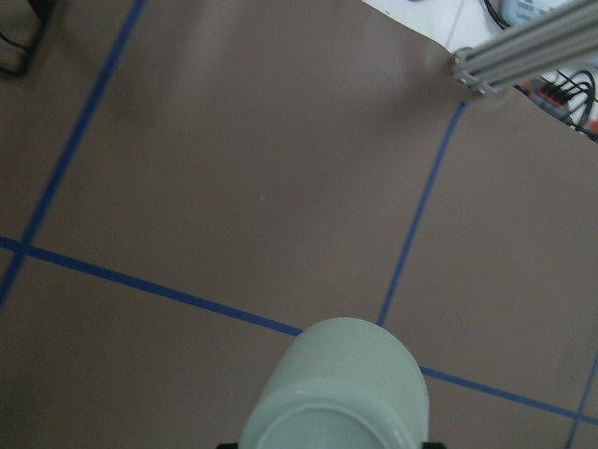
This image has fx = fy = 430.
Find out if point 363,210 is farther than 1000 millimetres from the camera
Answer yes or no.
no
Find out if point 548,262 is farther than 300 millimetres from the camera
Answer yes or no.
yes
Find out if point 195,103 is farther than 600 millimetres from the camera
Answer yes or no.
no
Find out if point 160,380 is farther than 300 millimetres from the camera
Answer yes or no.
yes
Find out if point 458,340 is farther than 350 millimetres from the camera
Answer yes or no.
yes
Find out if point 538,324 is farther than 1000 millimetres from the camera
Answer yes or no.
no
